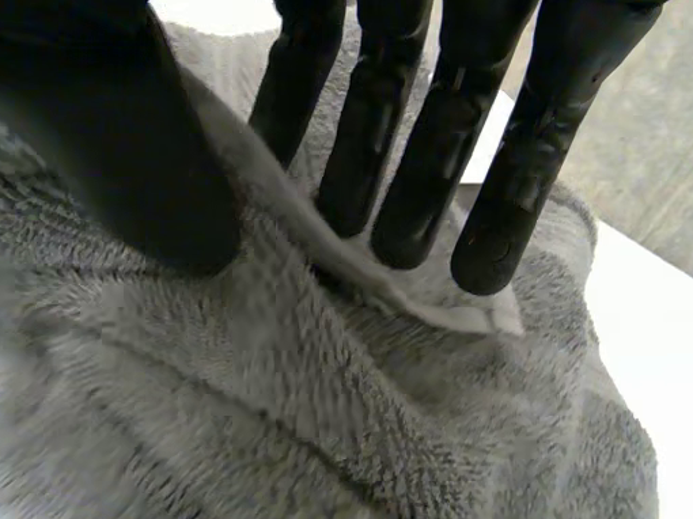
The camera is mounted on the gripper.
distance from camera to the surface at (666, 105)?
593 millimeters
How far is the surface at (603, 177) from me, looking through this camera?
641 millimeters
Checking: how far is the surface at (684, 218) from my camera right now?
587 millimeters
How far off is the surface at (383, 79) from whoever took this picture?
139 millimeters
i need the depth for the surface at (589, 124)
647 millimeters
